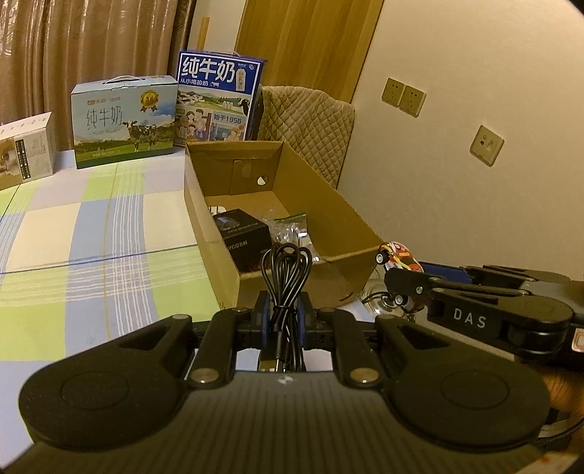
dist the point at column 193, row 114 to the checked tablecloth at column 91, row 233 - 426 mm.
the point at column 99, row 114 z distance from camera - 491 mm.
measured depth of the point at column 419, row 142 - 774 mm.
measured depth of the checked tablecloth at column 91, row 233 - 414 mm.
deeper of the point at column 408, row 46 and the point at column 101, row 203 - The point at column 408, row 46.
